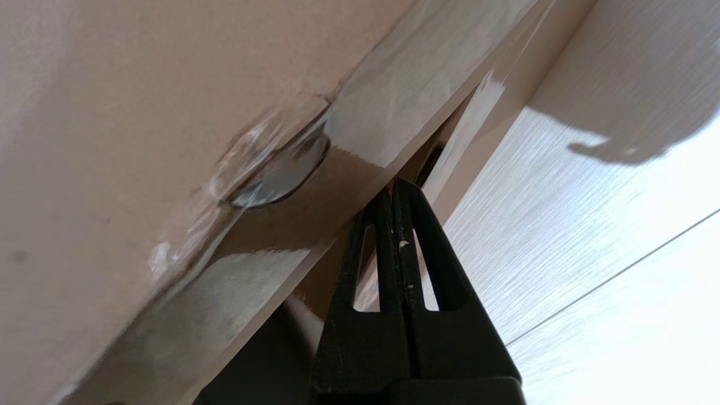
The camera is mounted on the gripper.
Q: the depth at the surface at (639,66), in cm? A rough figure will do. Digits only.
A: 23
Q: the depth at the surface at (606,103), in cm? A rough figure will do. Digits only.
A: 25
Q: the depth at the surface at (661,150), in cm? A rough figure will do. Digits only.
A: 24
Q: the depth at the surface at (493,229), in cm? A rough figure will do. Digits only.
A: 33
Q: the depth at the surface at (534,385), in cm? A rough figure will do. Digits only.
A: 37
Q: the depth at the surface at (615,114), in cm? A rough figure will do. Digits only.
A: 25
